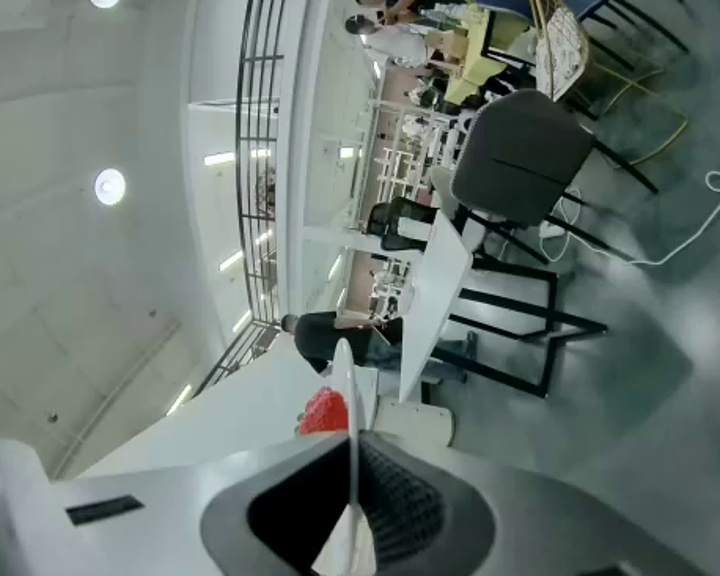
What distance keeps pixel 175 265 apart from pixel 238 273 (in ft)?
8.314

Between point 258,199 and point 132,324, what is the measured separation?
3709 mm

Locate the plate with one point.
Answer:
(346, 384)

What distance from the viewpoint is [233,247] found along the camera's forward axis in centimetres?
665.7

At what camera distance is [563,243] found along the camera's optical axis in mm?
1144

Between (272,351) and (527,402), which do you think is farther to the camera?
(272,351)

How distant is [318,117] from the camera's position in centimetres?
333.4

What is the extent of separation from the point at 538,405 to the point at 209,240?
6960 mm

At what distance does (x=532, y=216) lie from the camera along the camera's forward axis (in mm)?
752

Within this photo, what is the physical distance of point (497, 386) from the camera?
1.425 m

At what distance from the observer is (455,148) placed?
118.88 inches

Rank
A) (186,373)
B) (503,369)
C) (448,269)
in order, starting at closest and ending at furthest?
(448,269), (503,369), (186,373)

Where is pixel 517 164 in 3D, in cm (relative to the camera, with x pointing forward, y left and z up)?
(61.4, -47.2, 38.2)

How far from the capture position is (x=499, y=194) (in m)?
0.709

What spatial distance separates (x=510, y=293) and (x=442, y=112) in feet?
9.057

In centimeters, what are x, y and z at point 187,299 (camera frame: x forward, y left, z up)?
(530.7, 442.2, -21.2)

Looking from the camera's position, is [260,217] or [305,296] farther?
[305,296]

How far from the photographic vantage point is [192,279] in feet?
17.190
